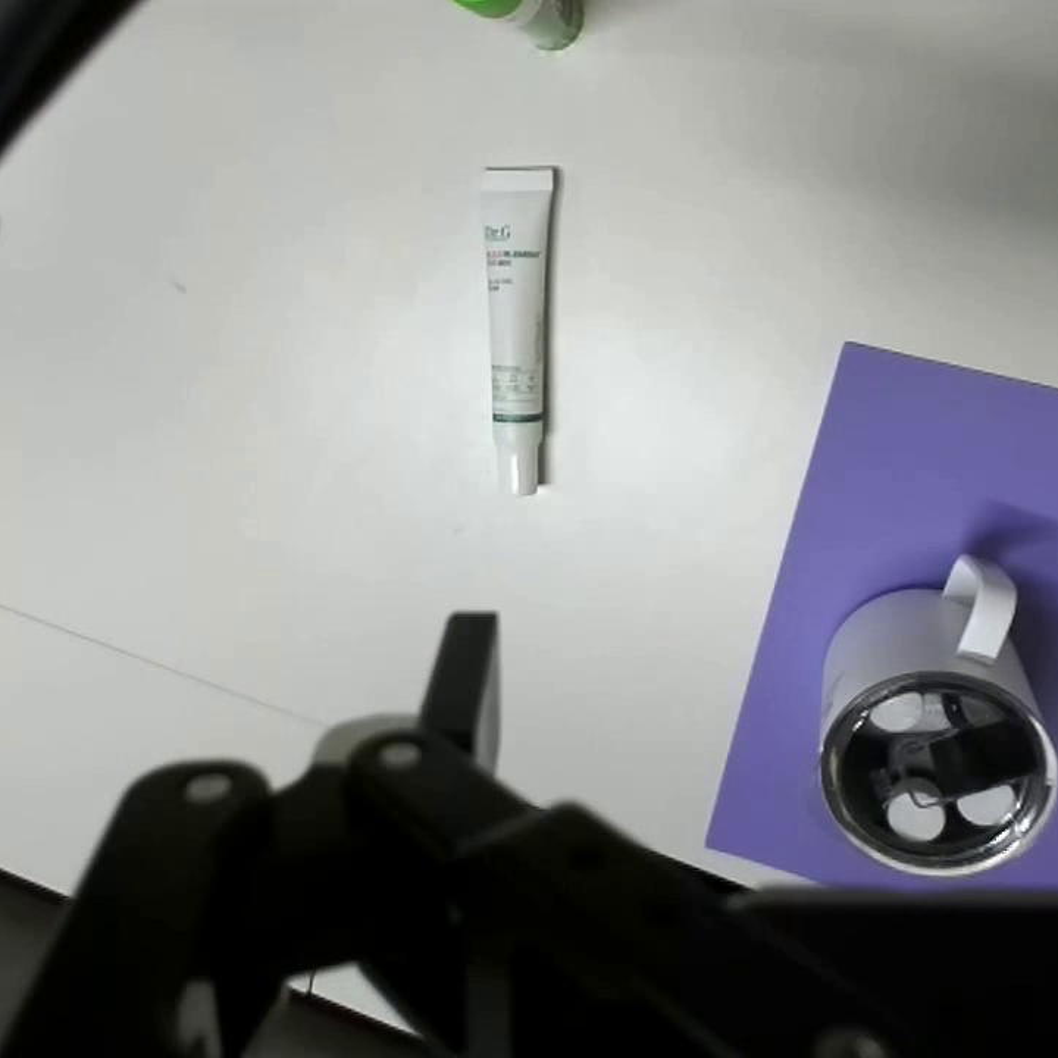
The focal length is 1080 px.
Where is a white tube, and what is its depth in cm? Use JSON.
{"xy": [517, 309], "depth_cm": 47.3}
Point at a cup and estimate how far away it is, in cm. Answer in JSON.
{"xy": [897, 637], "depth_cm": 42.7}
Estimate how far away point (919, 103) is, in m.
0.428
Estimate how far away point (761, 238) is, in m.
0.456
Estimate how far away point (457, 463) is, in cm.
51.6
